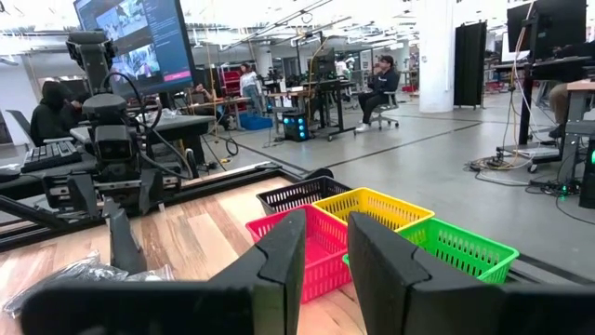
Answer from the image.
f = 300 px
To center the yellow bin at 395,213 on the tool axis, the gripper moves 14 cm to the right and 18 cm down.
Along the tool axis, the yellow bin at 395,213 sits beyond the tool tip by 32 cm.
